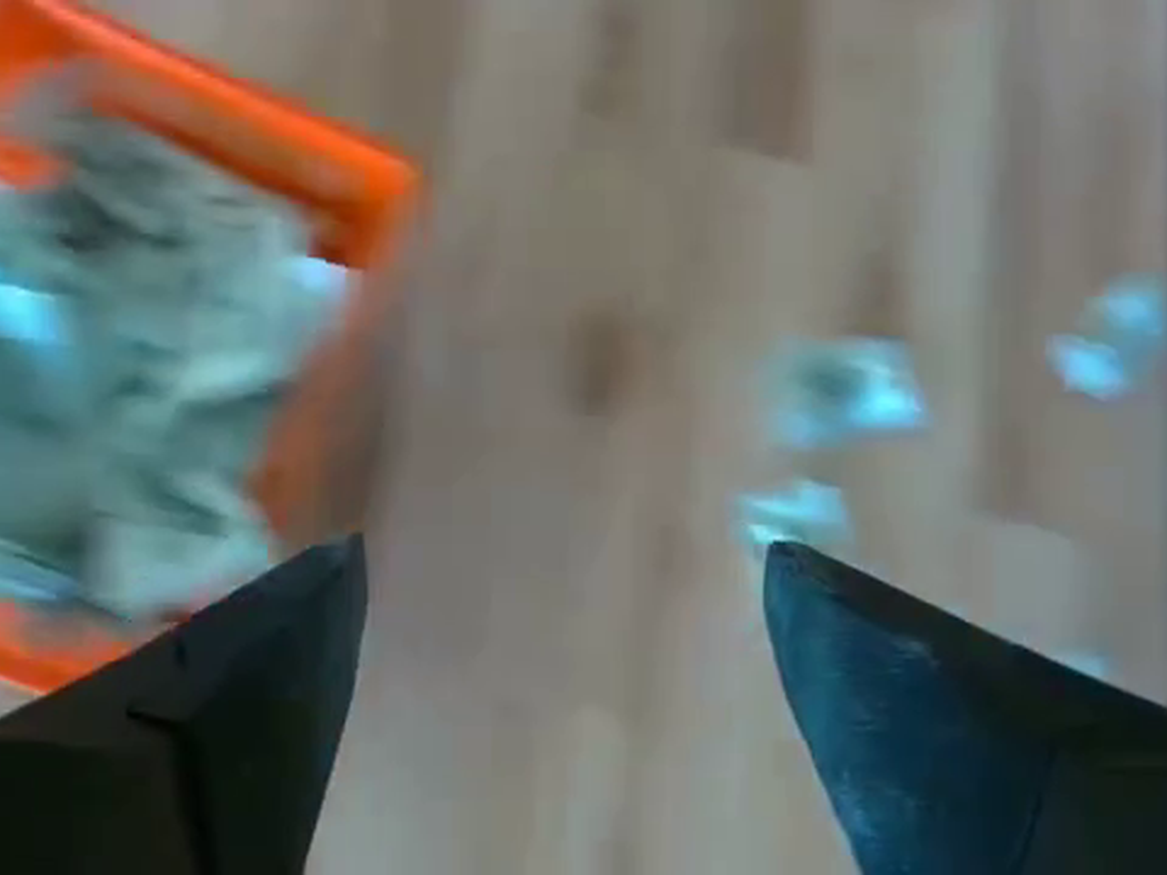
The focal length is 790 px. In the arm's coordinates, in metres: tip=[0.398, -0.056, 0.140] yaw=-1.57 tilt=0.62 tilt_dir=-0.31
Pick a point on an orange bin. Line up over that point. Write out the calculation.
Orange bin: pixel (239, 125)
Where the gripper would land: (447, 611)
Gap right in the picture: about -0.064 m
Gap up in the picture: about 0.121 m
Picture right, in the arm's axes = (cos(yaw), sin(yaw)) = (cos(-1.57), sin(-1.57)) = (0.001, -1.000)
Picture up, in the arm's axes = (-sin(yaw), cos(yaw)) = (1.000, 0.001)
Move = gap right * picture right + gap up * picture up = -0.064 * (0.001, -1.000) + 0.121 * (1.000, 0.001) = (0.121, 0.064) m
Goal = tip + move = (0.398, -0.056) + (0.121, 0.064) = (0.519, 0.008) m
Length of the move = sqrt(0.121^2 + 0.064^2) = 0.137 m
Lined up before the move (within 0.02 m)? 0.137 >= 0.02, so no
